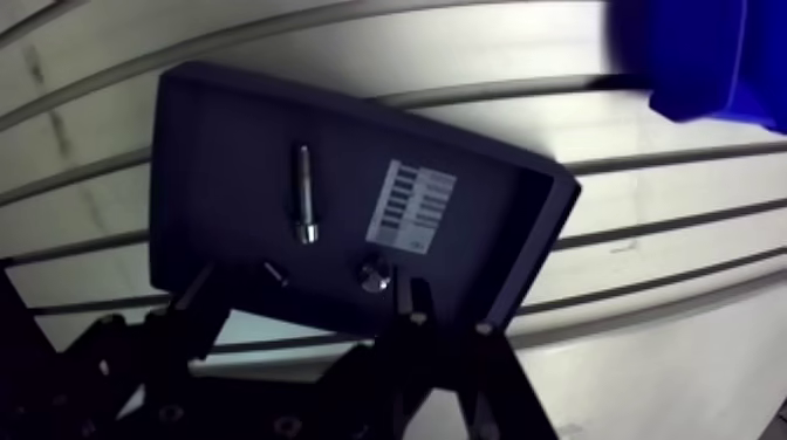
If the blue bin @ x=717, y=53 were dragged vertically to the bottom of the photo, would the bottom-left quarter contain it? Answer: no
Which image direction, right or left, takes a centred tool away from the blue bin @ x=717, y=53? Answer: left
